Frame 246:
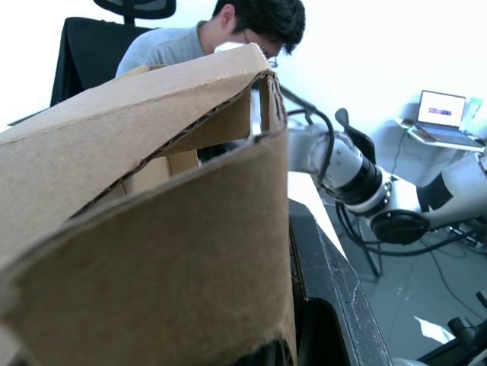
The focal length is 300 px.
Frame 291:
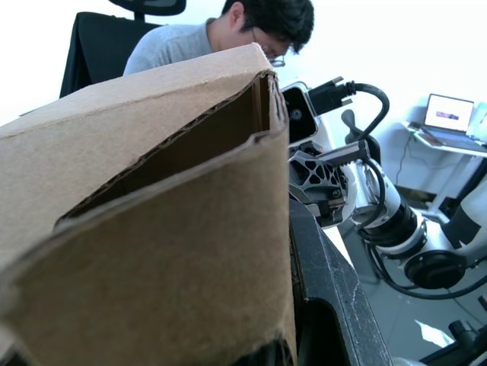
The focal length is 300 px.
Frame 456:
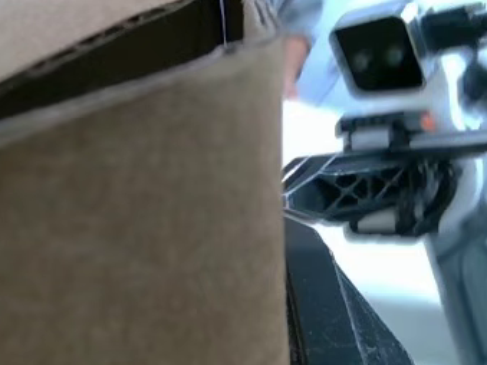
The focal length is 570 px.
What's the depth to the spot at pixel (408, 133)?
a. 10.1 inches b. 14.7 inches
a. 10.1 inches

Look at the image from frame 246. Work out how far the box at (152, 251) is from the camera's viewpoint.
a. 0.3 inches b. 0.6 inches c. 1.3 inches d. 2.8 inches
d. 2.8 inches

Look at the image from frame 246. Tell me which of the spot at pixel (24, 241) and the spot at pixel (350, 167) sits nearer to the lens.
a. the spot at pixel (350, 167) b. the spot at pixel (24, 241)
b. the spot at pixel (24, 241)

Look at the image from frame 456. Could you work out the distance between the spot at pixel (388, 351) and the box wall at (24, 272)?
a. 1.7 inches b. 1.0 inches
a. 1.7 inches

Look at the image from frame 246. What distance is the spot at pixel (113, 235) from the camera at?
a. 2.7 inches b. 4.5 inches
a. 2.7 inches

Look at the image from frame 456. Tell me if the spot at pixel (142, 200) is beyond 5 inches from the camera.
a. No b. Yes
a. No

